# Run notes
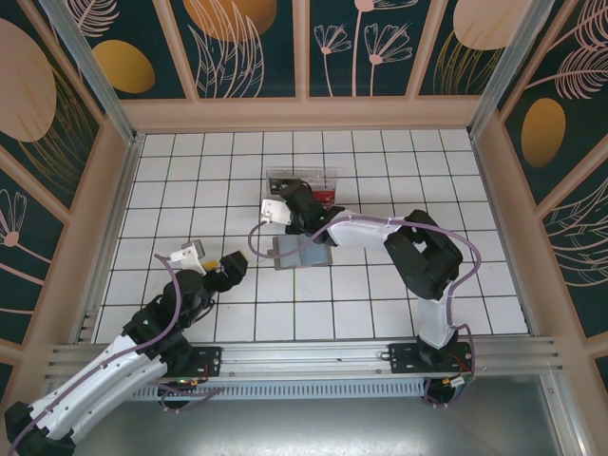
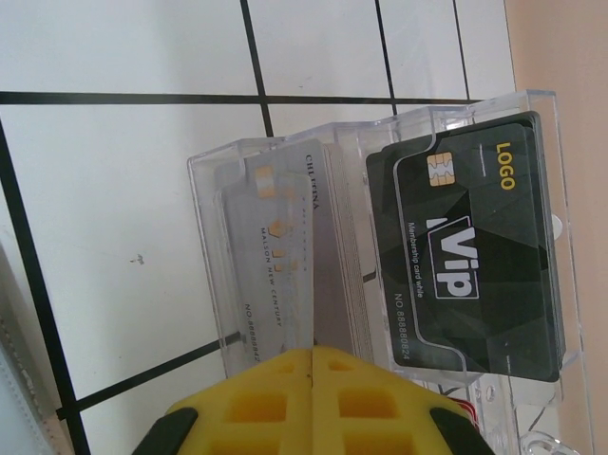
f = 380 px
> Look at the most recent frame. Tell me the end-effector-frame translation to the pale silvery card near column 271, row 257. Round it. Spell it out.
One centimetre to the left, one centimetre up and three centimetres forward
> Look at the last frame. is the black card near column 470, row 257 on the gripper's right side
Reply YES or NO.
YES
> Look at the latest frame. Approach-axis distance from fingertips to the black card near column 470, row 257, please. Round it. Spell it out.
Three centimetres
